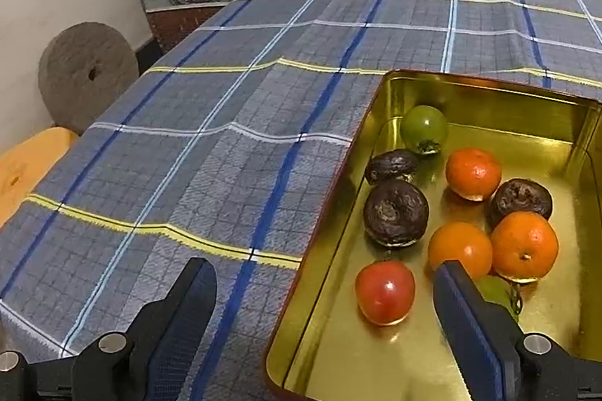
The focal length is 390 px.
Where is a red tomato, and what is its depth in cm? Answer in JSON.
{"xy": [385, 291], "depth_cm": 18.7}
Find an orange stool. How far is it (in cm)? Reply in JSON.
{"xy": [14, 183], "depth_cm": 59.1}
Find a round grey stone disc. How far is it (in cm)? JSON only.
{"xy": [88, 66], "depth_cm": 133.5}
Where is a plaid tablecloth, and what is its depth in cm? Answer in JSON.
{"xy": [219, 139], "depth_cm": 31.4}
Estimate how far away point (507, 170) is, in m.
0.265
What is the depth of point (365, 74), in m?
0.374
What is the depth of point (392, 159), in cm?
24.3
